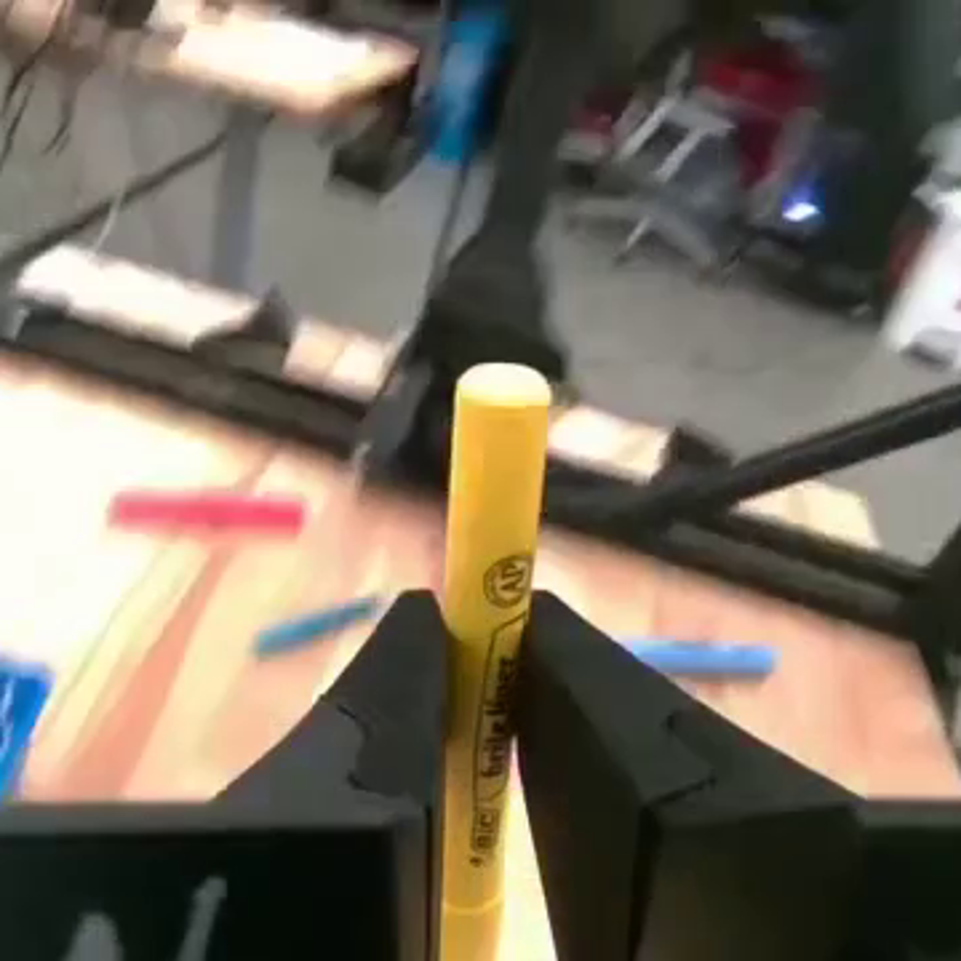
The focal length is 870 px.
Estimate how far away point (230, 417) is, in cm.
63.9
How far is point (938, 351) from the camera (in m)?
3.581
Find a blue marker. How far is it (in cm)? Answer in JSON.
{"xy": [305, 628], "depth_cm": 49.0}
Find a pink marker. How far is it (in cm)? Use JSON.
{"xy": [145, 508], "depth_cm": 54.5}
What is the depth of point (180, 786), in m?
0.402
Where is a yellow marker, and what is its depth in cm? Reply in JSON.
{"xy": [500, 391], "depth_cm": 8.1}
